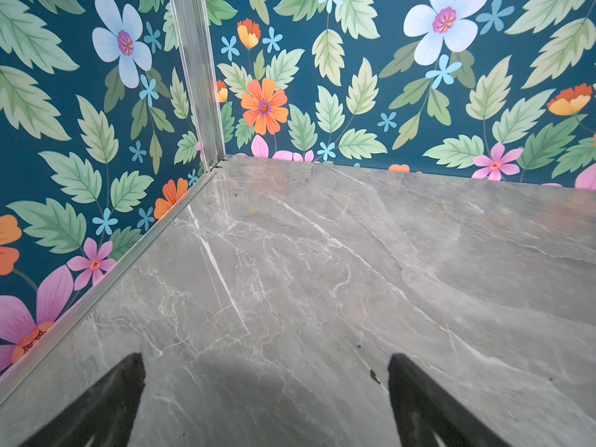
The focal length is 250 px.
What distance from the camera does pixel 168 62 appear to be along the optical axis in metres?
0.368

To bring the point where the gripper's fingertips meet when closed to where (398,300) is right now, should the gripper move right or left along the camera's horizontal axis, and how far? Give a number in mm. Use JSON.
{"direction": "right", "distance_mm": 99}

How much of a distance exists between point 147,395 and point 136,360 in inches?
4.90

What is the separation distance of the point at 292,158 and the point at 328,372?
14.73 inches

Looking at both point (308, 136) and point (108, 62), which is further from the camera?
point (308, 136)

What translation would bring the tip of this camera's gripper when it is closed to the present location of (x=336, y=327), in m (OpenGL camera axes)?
(0.042, -0.027, -0.113)

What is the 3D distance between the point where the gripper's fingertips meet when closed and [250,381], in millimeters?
96

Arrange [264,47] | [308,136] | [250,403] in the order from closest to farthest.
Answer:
[250,403] < [264,47] < [308,136]

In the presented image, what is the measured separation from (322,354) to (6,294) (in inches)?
11.45

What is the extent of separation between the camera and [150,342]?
0.186m

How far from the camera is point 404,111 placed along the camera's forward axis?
0.407 m

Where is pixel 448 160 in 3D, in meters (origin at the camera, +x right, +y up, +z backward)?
(0.236, 0.094, -0.432)

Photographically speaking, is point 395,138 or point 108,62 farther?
point 395,138

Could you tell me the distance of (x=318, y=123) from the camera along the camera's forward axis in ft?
1.446

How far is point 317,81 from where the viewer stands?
0.406 metres

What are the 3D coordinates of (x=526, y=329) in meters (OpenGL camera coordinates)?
(0.175, -0.077, -0.217)

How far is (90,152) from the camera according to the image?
265mm

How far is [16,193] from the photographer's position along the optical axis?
0.201m

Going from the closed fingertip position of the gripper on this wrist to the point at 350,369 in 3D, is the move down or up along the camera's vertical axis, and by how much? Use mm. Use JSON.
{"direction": "down", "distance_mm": 45}

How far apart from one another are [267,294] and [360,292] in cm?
8.4

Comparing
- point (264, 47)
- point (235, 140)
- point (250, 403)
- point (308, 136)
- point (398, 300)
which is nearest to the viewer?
point (250, 403)

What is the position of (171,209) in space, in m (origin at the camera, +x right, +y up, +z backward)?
(-0.216, 0.023, -0.401)

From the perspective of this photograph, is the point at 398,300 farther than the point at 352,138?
No

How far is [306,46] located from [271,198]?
0.739 ft

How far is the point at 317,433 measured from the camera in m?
0.152

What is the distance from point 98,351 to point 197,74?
0.410 metres

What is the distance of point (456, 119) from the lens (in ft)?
1.314
